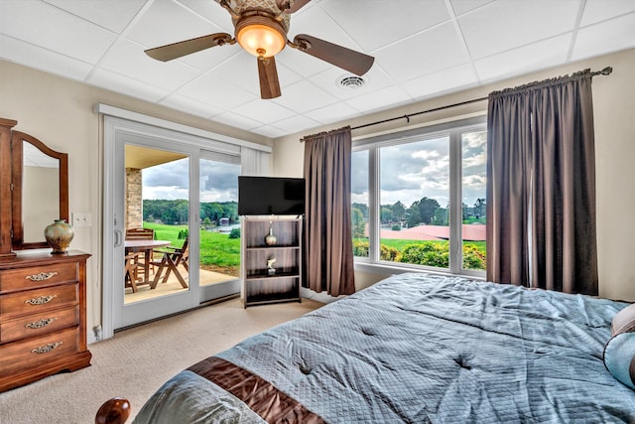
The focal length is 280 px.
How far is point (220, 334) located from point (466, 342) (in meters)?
2.53

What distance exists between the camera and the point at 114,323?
2996 millimetres

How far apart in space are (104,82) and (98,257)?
172 cm

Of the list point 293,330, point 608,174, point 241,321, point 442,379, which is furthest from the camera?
point 241,321

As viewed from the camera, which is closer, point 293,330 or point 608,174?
point 293,330

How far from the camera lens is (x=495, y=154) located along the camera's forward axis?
2.64 meters

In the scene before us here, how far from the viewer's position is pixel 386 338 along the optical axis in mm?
1254

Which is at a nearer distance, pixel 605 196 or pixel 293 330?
pixel 293 330

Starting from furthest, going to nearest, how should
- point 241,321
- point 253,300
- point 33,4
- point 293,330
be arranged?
point 253,300
point 241,321
point 33,4
point 293,330

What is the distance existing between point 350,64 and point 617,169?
2.28 meters

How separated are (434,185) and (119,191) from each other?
350 cm

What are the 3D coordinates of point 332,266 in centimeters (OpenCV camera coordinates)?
(20, 72, 376)

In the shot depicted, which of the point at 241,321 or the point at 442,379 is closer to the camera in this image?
the point at 442,379

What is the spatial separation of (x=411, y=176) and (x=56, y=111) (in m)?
3.71

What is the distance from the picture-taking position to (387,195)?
370 cm

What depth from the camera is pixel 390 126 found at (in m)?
3.50

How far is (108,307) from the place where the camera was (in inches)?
115

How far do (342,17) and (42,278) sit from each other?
2.89m

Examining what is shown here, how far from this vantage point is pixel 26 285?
2.10 metres

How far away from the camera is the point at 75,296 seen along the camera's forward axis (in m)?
2.33

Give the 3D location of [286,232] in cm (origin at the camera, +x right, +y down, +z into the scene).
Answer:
(-47, 31, 426)

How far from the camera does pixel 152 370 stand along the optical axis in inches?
90.5

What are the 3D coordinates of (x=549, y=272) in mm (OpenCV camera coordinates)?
(1901, 497, 2330)
